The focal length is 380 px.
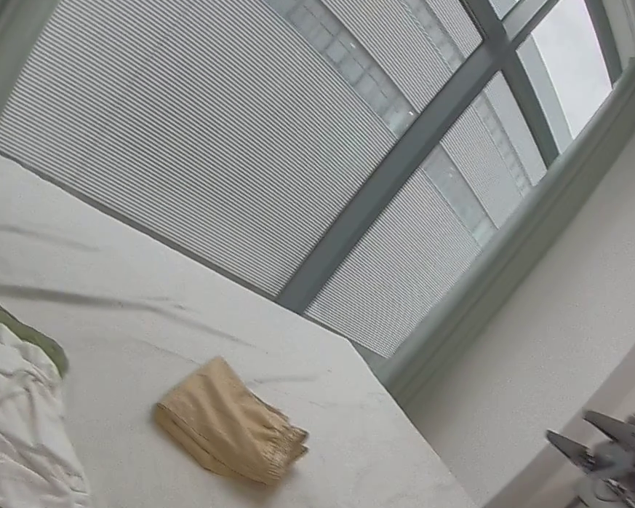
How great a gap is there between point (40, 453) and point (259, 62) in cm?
139.6

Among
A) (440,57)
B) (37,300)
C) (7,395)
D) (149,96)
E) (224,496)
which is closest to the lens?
(7,395)

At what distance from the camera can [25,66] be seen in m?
1.003

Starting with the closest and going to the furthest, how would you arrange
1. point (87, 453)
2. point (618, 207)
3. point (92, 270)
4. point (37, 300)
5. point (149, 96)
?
point (87, 453) < point (37, 300) < point (92, 270) < point (149, 96) < point (618, 207)

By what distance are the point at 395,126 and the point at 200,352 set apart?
4.430 feet

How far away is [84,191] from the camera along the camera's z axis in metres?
1.229

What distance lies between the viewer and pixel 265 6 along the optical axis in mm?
1280

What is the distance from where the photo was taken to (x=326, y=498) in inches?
23.40

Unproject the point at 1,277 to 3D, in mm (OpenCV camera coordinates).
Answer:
(-528, 12, 524)

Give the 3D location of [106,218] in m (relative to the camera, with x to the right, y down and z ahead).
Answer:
(-0.665, -0.135, 1.124)

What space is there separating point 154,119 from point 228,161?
0.314 metres

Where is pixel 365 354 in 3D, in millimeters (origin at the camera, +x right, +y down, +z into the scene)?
(266, 542, 2010)

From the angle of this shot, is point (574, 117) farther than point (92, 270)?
Yes

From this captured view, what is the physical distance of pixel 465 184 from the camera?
187.9 cm

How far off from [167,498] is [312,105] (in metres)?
1.443

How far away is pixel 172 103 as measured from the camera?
50.51 inches

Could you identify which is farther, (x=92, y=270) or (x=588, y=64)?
(x=588, y=64)

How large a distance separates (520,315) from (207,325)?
6.068ft

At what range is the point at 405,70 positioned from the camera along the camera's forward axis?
1.600 meters

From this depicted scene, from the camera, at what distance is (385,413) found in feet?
4.212

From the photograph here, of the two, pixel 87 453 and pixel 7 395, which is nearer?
pixel 7 395

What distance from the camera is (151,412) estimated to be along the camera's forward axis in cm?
52.2

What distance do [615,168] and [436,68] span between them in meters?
1.416
